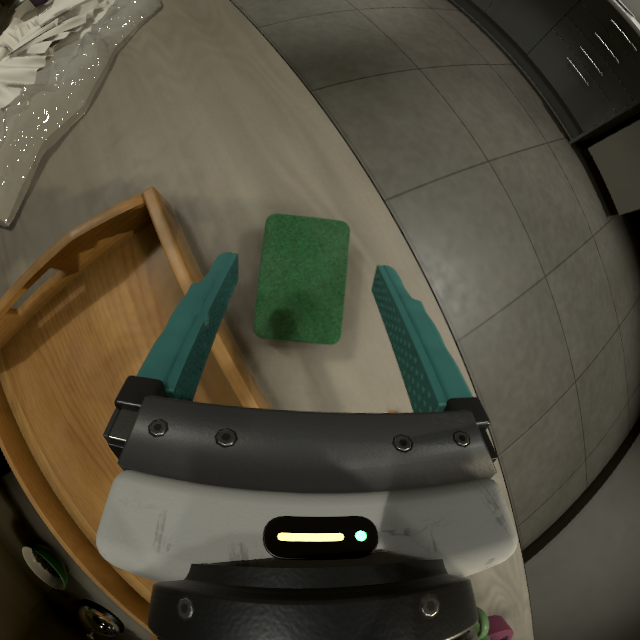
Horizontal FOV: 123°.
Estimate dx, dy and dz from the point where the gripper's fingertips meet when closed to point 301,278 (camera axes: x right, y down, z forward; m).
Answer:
(-0.006, -0.003, 0.050)

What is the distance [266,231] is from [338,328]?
3.52 inches

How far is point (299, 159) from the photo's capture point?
24.8cm

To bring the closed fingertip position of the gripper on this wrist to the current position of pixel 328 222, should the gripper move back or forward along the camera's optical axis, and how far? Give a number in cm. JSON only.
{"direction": "forward", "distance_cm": 5.2}

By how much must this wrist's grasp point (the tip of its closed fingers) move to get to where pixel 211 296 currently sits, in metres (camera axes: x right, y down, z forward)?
(-0.037, 0.018, -0.048)

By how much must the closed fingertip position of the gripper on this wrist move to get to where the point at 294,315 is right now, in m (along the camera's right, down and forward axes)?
(-0.011, 0.024, 0.049)

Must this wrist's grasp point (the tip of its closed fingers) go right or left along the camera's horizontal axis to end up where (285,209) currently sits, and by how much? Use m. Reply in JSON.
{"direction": "left", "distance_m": 0.023}

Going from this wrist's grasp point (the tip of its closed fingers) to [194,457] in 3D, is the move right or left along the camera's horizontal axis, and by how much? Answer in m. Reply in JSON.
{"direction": "left", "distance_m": 0.017}

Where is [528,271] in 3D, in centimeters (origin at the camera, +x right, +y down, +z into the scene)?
(93.8, -21.8, 110.8)

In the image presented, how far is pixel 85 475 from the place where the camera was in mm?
214

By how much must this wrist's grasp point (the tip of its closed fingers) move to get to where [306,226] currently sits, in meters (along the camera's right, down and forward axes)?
(-0.003, -0.043, 0.050)

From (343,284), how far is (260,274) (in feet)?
0.201

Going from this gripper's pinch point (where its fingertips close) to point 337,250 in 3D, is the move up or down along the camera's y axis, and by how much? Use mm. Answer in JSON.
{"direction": "up", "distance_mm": 24}

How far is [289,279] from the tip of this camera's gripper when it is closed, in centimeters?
5.1

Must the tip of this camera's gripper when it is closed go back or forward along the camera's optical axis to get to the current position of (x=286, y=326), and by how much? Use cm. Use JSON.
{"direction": "forward", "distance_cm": 4.8}

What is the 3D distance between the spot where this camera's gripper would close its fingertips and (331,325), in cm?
6.2

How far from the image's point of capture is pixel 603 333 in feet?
3.860

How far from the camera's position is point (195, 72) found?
0.776ft

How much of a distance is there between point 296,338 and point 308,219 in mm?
89

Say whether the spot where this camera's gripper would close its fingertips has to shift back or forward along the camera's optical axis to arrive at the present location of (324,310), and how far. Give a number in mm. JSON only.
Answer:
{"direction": "forward", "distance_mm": 51}
